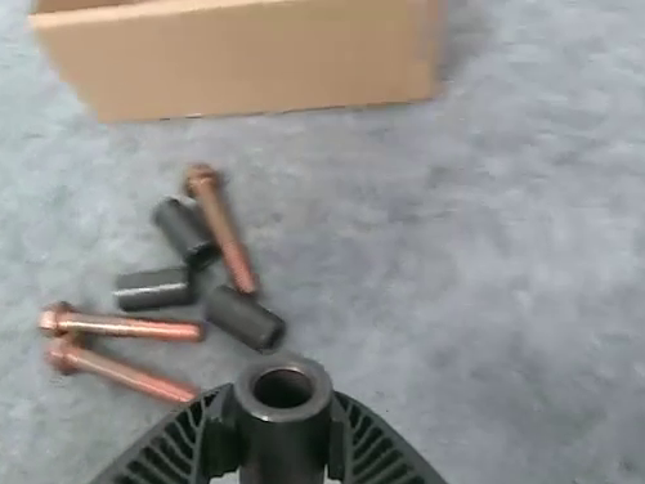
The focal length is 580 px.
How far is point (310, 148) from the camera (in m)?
0.30
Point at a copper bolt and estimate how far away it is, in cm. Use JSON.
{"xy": [202, 183], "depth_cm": 28.3}
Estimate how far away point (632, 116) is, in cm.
27.0
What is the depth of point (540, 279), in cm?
24.8
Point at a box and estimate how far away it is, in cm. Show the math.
Location: (151, 58)
Opposite edges: (52, 60), (438, 60)
Span in pixels = 438 - 52 = 386 px
Actual span ≈ 18.7 cm
Depth = focal length × actual span / span in pixels = 580 × 18.7 / 386 = 28.1 cm
